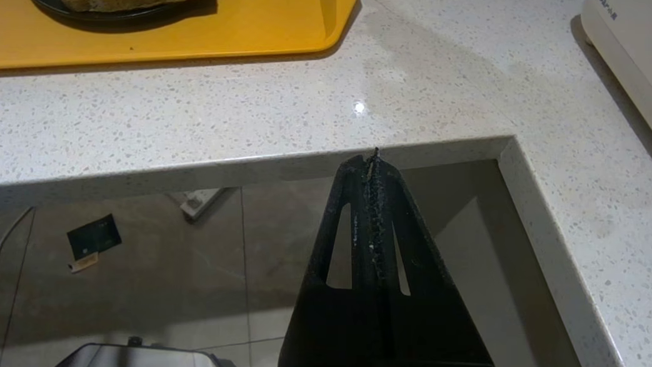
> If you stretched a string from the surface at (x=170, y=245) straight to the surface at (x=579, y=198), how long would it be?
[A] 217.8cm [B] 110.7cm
B
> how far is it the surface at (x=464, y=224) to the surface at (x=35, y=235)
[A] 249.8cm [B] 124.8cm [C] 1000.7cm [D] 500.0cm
B
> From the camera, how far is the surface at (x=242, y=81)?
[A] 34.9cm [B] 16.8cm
A
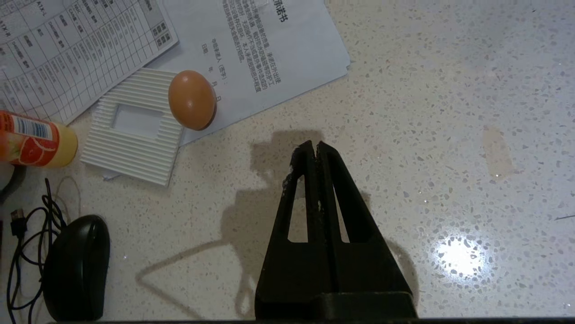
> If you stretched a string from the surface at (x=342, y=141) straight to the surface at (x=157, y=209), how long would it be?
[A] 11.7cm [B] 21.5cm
B
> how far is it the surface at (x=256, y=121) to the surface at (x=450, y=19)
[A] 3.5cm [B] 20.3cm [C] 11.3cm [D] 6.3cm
B
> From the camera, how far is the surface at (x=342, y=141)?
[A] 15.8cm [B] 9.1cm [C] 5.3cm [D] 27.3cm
D
